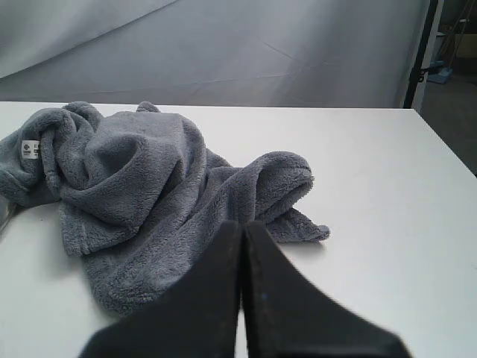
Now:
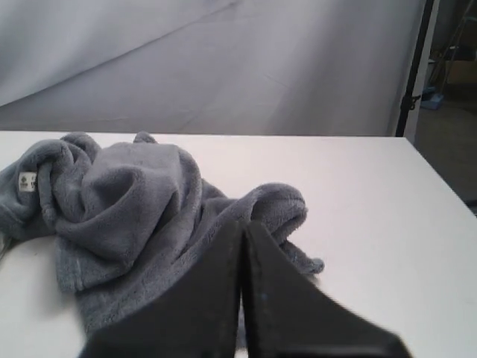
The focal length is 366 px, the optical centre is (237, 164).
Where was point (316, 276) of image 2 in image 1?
[321, 242]
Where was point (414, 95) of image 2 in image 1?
[423, 68]
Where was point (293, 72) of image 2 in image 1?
[299, 43]
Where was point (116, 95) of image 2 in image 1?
[118, 66]
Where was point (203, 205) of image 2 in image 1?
[207, 174]
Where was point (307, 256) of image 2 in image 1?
[313, 224]
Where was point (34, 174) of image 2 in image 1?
[37, 142]
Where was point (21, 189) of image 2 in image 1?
[24, 157]
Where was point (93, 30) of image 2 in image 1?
out of view
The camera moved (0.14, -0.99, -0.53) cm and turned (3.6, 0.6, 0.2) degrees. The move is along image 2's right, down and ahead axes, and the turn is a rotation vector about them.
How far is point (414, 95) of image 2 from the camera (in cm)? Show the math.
Match in image 1: (423, 68)
Lens distortion: small
With the camera's turn undone = (423, 68) rotated by (-3.6, -0.6, -0.2) degrees = (415, 92)
Disparity in y = 92 - 95 = -3 px, too small to triangulate
Depth by eye ≈ 108.2 cm
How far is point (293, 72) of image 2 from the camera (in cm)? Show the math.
Match in image 1: (299, 43)
Lens distortion: small
With the camera's turn undone = (299, 43) rotated by (-3.6, -0.6, -0.2) degrees = (294, 68)
Disparity in y = 68 - 72 = -4 px, too small to triangulate
Depth by eye ≈ 110.3 cm
